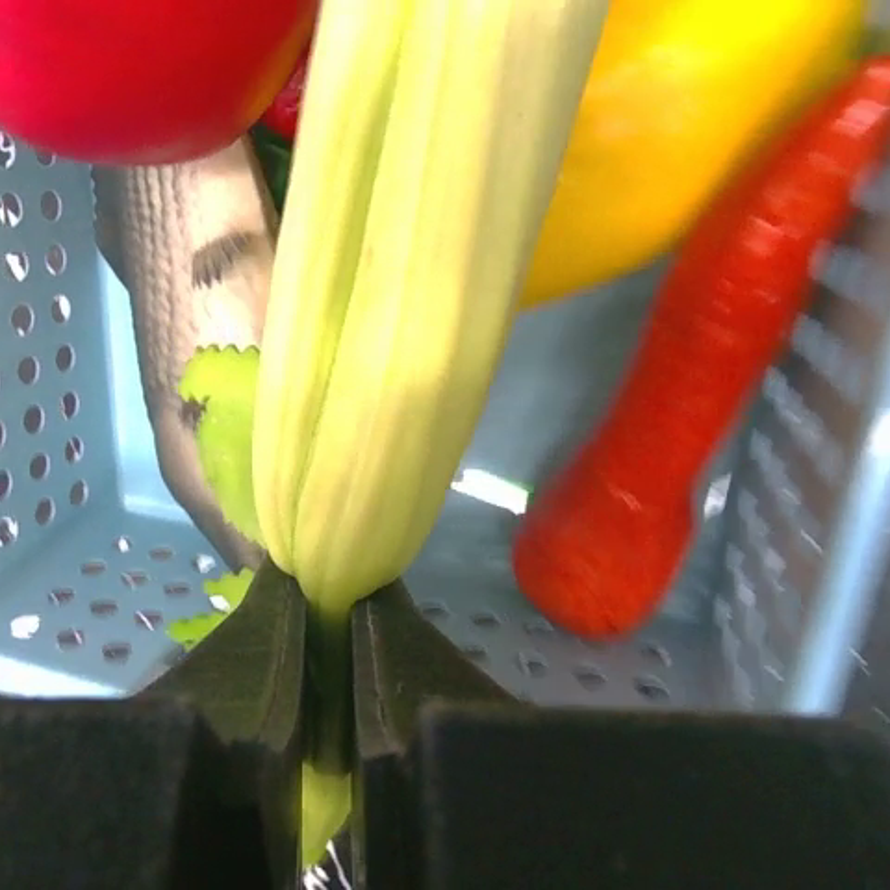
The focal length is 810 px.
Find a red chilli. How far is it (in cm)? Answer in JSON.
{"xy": [668, 427], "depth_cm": 16.5}
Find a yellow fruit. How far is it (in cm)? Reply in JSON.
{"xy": [668, 130], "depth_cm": 14.1}
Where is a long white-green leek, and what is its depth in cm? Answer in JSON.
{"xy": [397, 279], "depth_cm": 9.2}
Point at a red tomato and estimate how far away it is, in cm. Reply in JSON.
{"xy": [114, 63], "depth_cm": 11.4}
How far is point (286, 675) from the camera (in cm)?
8.5
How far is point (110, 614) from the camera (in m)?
0.228
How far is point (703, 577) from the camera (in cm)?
21.7
